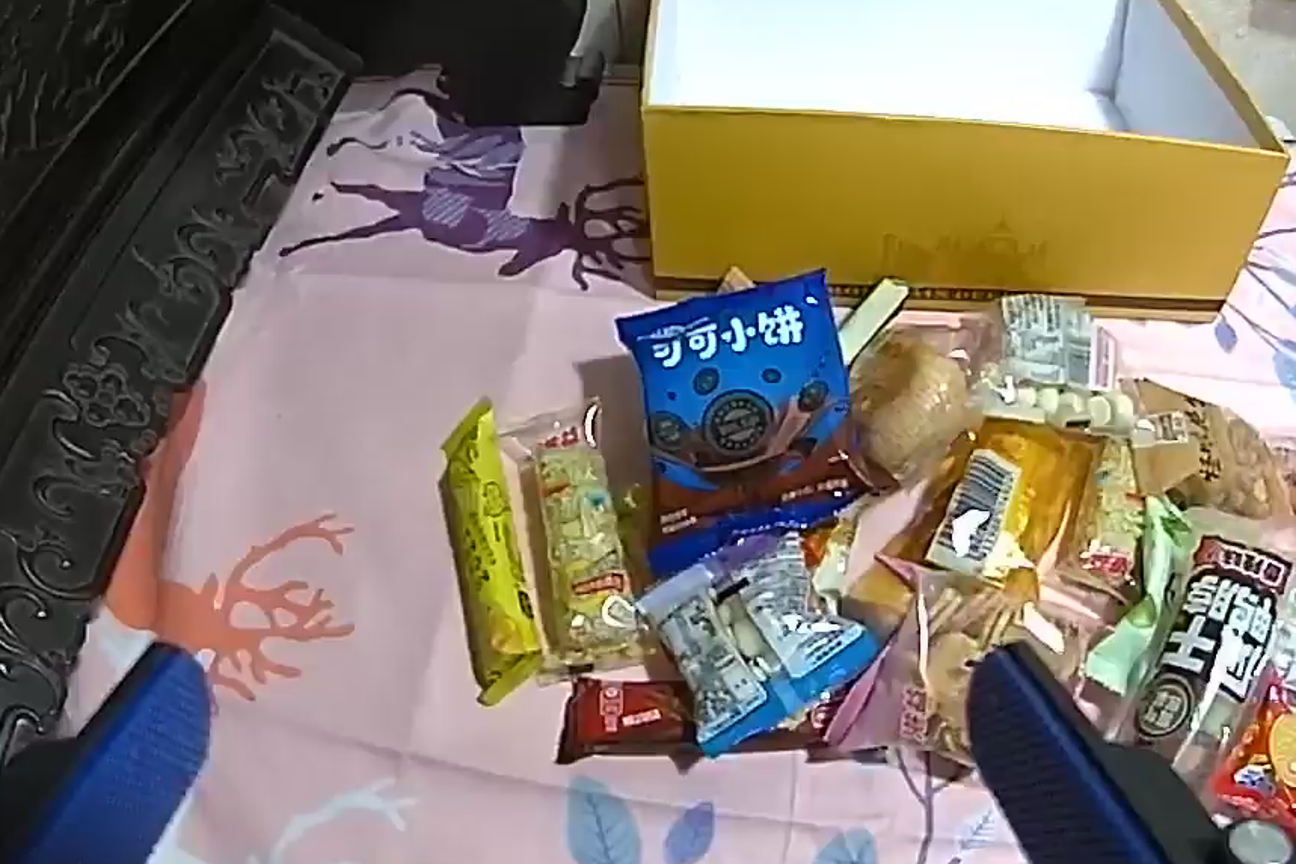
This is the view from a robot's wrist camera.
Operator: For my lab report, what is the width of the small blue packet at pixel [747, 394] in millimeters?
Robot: 81
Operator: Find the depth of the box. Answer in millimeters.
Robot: 385
